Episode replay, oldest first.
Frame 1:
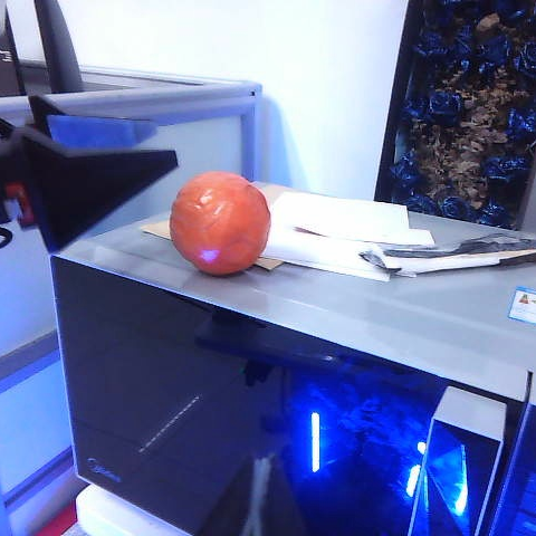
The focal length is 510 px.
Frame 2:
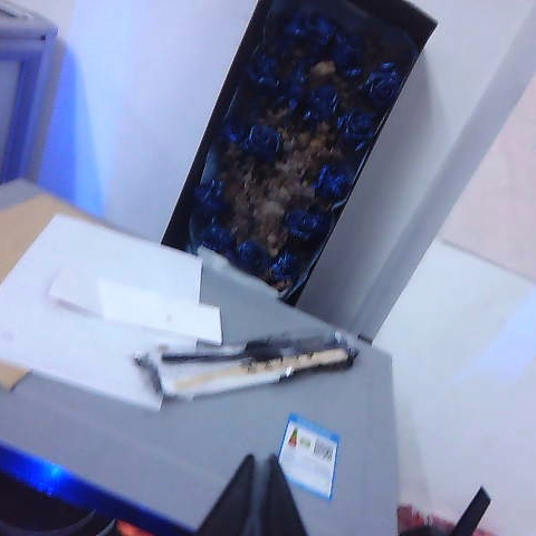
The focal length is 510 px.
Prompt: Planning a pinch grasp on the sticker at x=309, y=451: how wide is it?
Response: 4.5 centimetres

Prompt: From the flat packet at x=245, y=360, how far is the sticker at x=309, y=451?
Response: 9.2 centimetres

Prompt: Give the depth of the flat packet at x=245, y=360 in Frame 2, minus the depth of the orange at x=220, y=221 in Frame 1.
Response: 7.6 centimetres

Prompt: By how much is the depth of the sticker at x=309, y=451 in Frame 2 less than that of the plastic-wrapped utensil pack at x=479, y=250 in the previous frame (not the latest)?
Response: 6.6 centimetres

